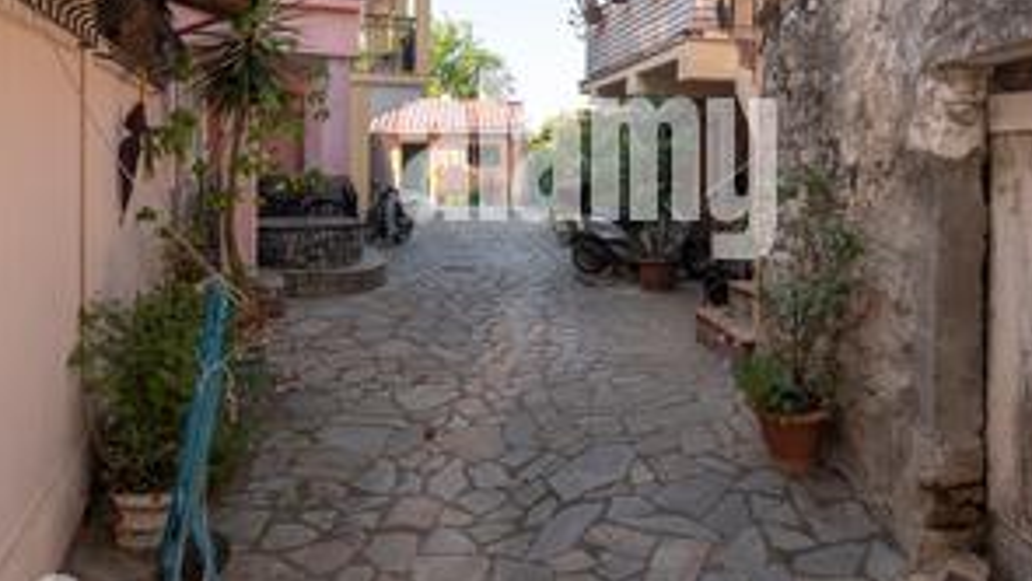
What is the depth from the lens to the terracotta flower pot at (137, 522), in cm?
368.9
